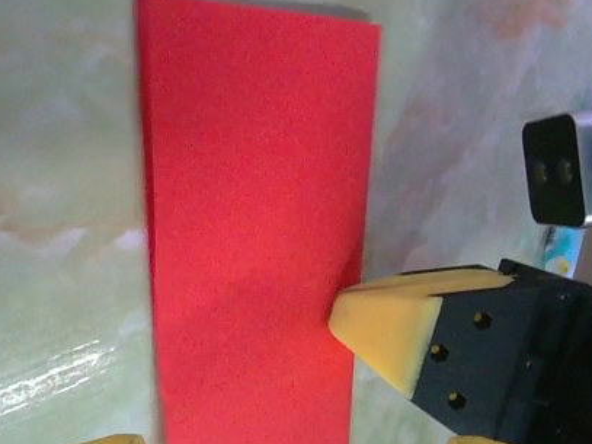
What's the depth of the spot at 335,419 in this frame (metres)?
0.229 m

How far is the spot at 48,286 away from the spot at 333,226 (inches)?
4.2 in

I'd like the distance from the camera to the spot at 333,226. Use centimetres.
20.5 cm

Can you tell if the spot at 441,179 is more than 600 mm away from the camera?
no

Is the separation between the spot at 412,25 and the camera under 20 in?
yes

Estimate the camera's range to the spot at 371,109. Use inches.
8.3 in

